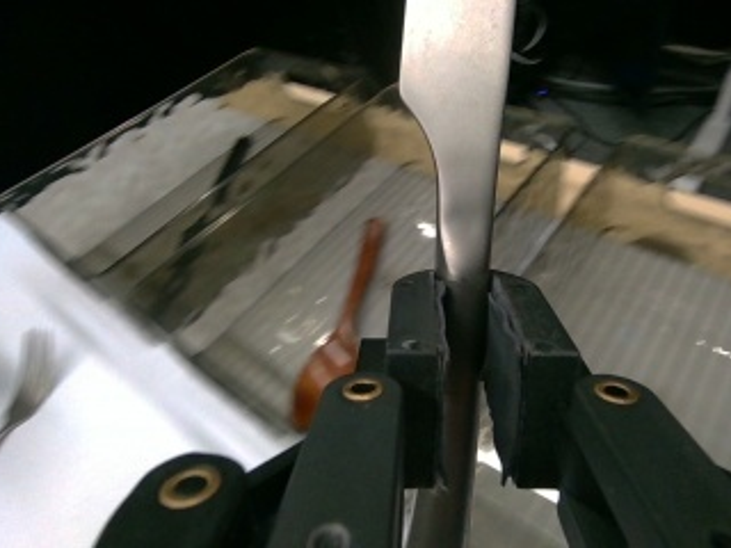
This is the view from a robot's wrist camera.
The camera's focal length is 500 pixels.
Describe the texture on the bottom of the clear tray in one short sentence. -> It has a pattern of parallel ridges or stripes.
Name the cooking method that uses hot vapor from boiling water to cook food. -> Steaming
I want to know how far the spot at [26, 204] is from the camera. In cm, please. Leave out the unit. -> 40.8
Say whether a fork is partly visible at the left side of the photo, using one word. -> Yes
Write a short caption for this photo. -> Gripper holding a metal knife
